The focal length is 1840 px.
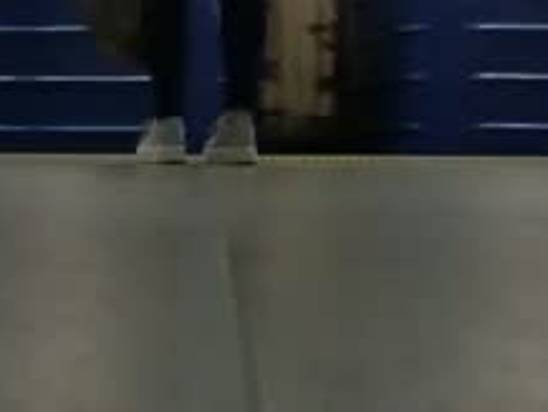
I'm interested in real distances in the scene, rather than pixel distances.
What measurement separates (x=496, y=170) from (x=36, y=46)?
202cm

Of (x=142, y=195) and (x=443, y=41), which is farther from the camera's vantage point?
(x=443, y=41)

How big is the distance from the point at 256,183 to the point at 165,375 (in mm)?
2315

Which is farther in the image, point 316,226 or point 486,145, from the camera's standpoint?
point 486,145

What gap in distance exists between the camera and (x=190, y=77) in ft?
19.5

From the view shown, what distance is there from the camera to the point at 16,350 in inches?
65.8

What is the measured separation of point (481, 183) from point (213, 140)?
0.93 meters

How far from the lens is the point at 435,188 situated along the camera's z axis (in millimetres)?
3747

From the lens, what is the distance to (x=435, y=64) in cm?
587

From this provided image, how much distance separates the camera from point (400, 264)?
234 cm

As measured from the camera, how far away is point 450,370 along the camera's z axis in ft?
5.30

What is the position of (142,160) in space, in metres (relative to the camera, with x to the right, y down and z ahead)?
(-0.33, -0.12, 4.65)

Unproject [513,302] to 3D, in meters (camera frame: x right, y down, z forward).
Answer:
(0.26, 0.10, 2.01)

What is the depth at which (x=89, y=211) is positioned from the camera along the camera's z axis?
3.04 m

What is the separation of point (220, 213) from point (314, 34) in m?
5.47

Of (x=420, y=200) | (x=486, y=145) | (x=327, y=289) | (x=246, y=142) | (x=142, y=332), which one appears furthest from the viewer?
(x=486, y=145)

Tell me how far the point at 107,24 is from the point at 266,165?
0.56 m

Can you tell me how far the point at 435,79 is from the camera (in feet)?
19.2

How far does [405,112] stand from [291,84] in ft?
8.42

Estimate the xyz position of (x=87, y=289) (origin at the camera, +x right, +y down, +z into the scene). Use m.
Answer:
(-0.21, 0.09, 2.06)

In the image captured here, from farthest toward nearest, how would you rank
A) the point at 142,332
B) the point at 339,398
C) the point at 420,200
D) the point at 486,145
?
the point at 486,145 > the point at 420,200 > the point at 142,332 > the point at 339,398

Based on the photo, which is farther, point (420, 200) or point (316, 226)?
point (420, 200)

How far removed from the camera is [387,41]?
20.8 ft
